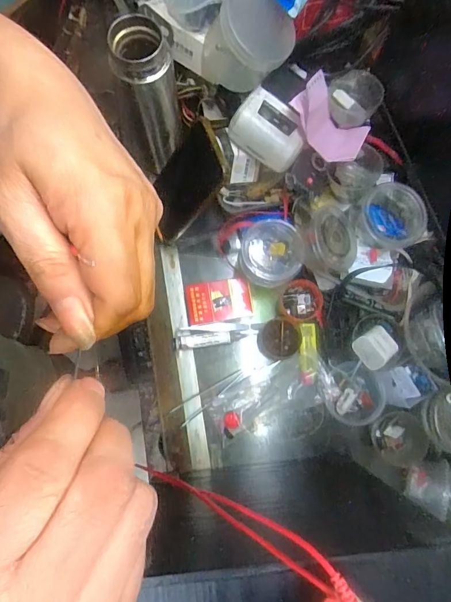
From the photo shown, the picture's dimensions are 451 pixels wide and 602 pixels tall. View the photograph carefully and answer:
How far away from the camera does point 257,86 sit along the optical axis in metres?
0.464

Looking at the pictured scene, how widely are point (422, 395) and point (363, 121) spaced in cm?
35.3

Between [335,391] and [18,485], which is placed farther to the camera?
[335,391]

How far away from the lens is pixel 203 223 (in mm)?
567

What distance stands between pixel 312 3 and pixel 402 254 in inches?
12.40

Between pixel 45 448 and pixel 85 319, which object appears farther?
pixel 85 319

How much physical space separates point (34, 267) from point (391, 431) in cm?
47.5

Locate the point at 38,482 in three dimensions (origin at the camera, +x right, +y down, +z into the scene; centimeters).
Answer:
(-6.2, 6.0, 13.1)

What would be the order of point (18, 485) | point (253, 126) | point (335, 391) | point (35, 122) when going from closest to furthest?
1. point (18, 485)
2. point (35, 122)
3. point (253, 126)
4. point (335, 391)

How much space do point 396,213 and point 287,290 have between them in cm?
16.7

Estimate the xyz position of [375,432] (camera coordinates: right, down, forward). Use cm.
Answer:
(19.3, 16.9, 50.5)

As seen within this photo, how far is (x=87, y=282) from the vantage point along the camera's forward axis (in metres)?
0.173

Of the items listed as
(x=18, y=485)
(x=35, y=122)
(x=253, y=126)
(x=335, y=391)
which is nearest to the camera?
(x=18, y=485)

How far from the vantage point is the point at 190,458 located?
0.522m

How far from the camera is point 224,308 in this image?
0.523m

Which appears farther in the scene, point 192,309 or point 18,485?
point 192,309

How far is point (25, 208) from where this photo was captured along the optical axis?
168mm

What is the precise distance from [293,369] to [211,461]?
6.41 inches

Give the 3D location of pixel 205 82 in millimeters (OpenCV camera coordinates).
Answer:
(-26, -285, 511)

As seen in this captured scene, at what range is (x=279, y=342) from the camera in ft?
1.742

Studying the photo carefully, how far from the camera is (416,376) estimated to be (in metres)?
0.489

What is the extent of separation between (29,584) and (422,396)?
474mm

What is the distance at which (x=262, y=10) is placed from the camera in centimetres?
40.8
